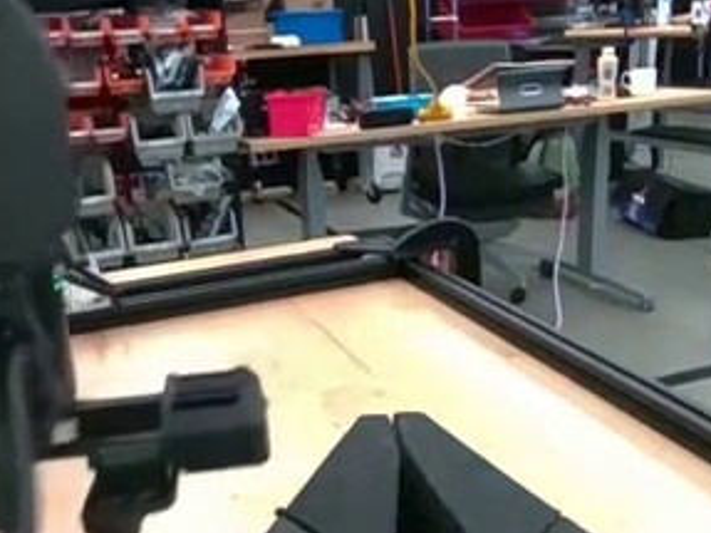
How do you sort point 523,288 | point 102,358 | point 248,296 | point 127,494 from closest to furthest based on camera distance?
point 127,494
point 102,358
point 248,296
point 523,288

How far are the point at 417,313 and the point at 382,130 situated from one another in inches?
69.90

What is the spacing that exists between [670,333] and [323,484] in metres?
2.885

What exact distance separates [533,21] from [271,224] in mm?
1993

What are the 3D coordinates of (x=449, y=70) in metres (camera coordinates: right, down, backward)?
(0.349, -0.738, -3.106)

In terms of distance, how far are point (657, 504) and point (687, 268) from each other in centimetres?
323.0

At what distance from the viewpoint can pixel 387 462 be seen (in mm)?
86

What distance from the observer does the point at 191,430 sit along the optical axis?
24.8cm

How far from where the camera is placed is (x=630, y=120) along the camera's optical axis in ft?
12.872

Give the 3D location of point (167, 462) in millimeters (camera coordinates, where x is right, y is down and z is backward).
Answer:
(-60, 62, -249)

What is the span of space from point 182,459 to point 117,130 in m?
2.041

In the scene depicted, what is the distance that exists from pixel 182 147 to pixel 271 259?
1417mm

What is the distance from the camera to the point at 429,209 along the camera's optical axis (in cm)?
313.8

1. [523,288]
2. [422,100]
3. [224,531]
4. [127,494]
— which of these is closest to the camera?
[127,494]

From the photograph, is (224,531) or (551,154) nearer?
(224,531)

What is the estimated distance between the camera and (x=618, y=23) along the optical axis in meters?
3.819

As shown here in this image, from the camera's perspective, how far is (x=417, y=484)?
8.3 cm

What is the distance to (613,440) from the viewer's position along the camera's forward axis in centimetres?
48.4

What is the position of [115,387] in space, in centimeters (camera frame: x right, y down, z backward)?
(-17.8, 9.0, -57.7)

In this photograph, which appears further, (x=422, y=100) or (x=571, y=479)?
(x=422, y=100)

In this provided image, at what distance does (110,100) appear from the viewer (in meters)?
2.139

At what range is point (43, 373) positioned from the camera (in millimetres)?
244

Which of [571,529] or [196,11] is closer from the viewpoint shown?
[571,529]
